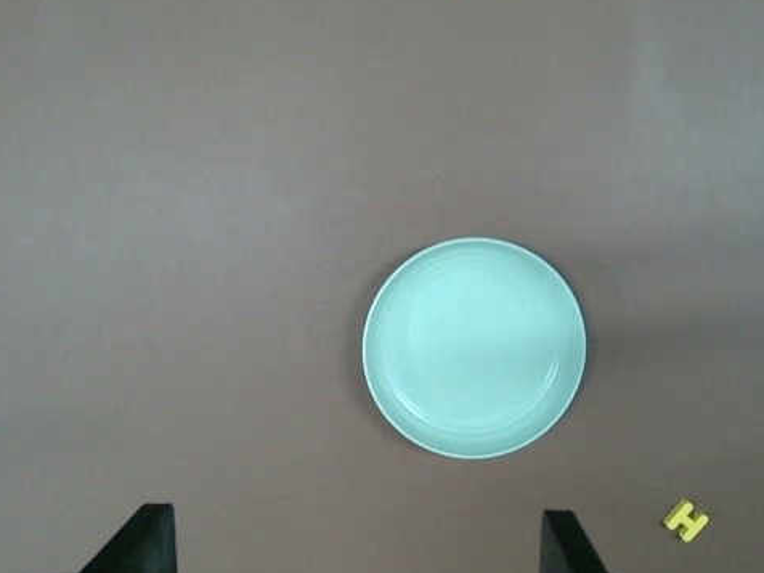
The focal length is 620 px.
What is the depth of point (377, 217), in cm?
56.5
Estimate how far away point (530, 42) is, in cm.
55.0
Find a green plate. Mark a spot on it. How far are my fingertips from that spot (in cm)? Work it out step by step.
Where the fingertips would meet: at (359, 540), depth ≈ 16.4 cm
Green plate: at (474, 347), depth ≈ 57.4 cm
Ahead = object depth - fingertip depth = 57.4 - 16.4 = 41.0 cm
Right of the fingertips ≈ 8.0 cm
Down from the fingertips ≈ -2.4 cm
Straight-line distance = √(ahead² + right² + down²) = √(41.0² + 8.0² + (-2.4)²) = 41.8 cm
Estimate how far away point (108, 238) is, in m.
0.564
